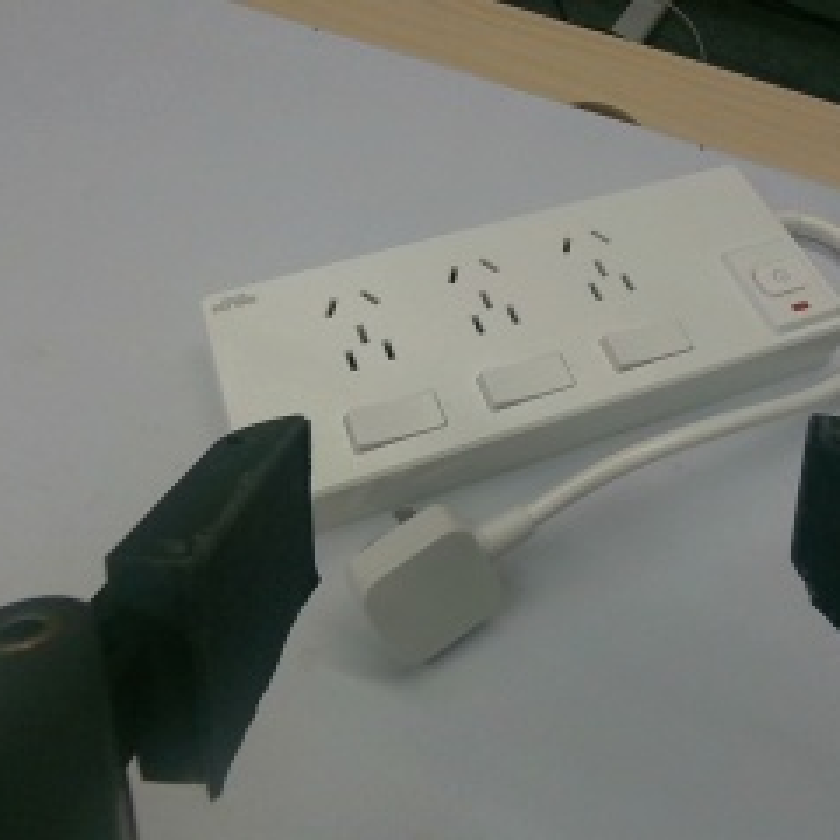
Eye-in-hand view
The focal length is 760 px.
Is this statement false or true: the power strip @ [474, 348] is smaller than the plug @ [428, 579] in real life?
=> False.
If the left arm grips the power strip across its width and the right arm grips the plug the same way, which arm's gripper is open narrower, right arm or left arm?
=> Right arm.
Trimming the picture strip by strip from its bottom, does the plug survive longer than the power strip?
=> No.
